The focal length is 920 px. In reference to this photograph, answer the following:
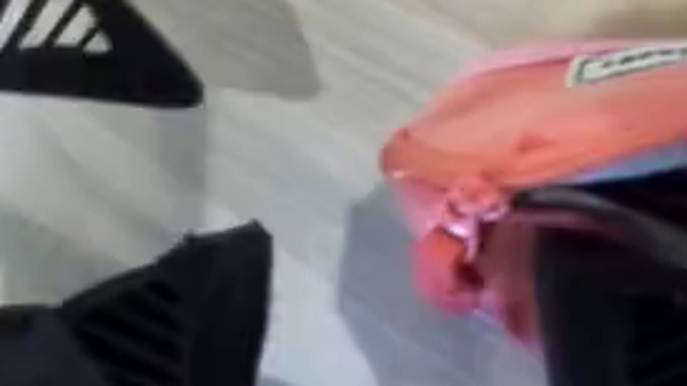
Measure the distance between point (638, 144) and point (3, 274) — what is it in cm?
24.3

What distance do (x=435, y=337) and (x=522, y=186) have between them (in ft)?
0.33

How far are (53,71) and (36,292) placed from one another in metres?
0.15

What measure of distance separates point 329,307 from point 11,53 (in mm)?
134

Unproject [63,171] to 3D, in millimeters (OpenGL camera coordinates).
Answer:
(-99, 8, -331)

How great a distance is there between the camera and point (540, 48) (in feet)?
0.83

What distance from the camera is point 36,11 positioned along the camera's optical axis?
212mm

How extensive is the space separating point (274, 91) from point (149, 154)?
0.05 m

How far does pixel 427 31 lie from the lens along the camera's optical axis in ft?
0.92

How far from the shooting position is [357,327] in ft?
0.98

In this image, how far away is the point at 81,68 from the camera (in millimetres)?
217

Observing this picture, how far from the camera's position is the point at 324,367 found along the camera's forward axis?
30.4 cm

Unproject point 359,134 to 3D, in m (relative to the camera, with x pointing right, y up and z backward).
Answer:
(0.005, 0.019, -0.291)

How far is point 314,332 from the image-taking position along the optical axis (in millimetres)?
304

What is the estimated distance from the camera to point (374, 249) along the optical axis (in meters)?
0.29

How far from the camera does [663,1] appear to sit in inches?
10.05

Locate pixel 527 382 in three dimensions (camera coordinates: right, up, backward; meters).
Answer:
(0.057, -0.058, -0.280)
